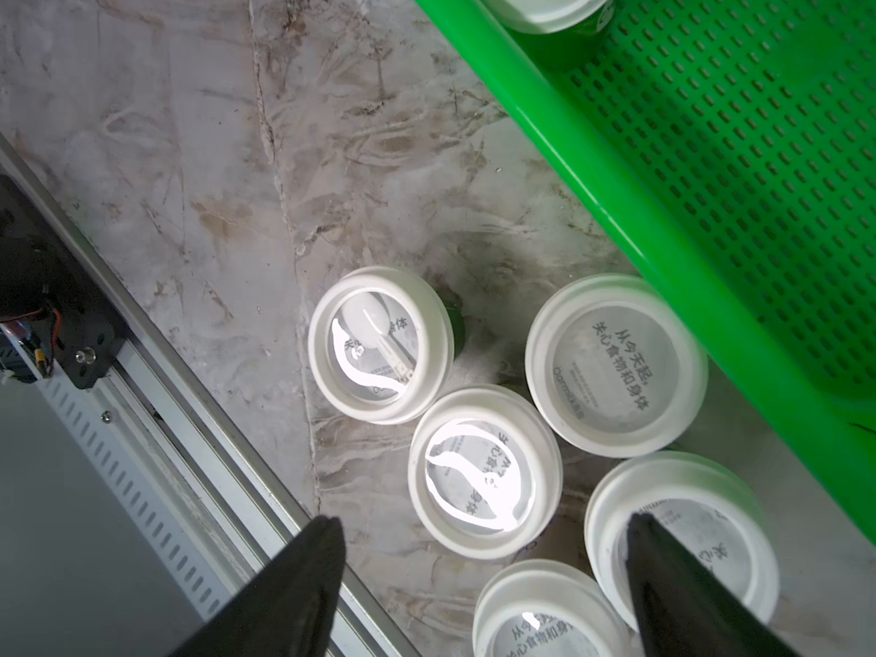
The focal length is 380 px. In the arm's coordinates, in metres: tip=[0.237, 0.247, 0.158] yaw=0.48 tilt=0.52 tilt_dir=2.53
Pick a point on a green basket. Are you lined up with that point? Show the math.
Green basket: at (789, 141)
Going straight down, the gripper lands at: (528, 445)
Gap right in the picture ≈ 0.123 m
Gap up in the picture ≈ 0.136 m
Picture right, in the arm's axes = (cos(yaw), sin(yaw)) = (cos(0.48), sin(0.48)) = (0.887, 0.462)
Picture up, in the arm's axes = (-sin(yaw), cos(yaw)) = (-0.462, 0.887)
Move = gap right · picture right + gap up · picture up = 0.123 · (0.887, 0.462) + 0.136 · (-0.462, 0.887) = (0.046, 0.177) m
New position = tip + move = (0.237, 0.247) + (0.046, 0.177) = (0.283, 0.424) m
Distance to move = √(0.046² + 0.177²) = 0.183 m
Lined up (within 0.02 m)? 0.183 ≥ 0.02, so no
